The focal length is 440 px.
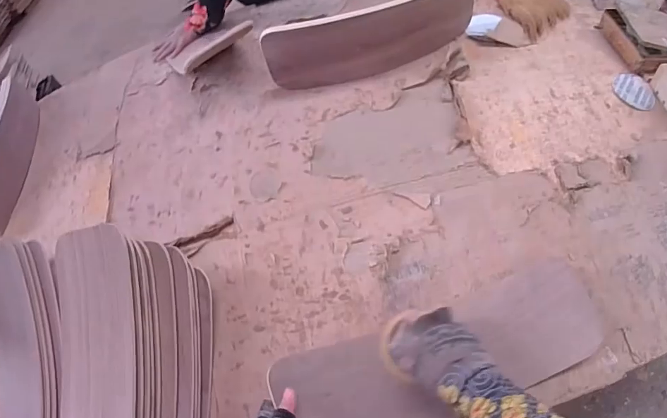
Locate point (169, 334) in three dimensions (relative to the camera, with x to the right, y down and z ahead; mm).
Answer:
(-284, 200, 676)

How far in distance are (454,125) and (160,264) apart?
61.7cm

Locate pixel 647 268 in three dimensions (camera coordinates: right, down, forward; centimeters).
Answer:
(59.7, 9.7, 66.9)

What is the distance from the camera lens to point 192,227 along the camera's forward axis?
2.833 feet

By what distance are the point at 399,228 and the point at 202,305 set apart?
1.242ft

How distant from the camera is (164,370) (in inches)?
25.73

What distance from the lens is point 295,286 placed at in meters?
0.767

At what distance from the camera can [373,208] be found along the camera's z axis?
31.99 inches

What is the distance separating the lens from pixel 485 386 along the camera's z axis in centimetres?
47.2

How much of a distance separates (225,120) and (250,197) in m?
0.229

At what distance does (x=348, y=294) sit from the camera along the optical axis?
74.5cm

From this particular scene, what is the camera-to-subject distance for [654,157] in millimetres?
774

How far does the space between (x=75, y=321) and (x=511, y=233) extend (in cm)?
79.5

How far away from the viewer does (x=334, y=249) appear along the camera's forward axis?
2.582ft

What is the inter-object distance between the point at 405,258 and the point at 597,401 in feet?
3.647

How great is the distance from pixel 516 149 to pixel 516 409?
556 millimetres

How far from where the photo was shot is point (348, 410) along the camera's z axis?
0.591 meters

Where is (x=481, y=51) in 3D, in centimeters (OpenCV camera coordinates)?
(34.6, -39.5, 97.2)
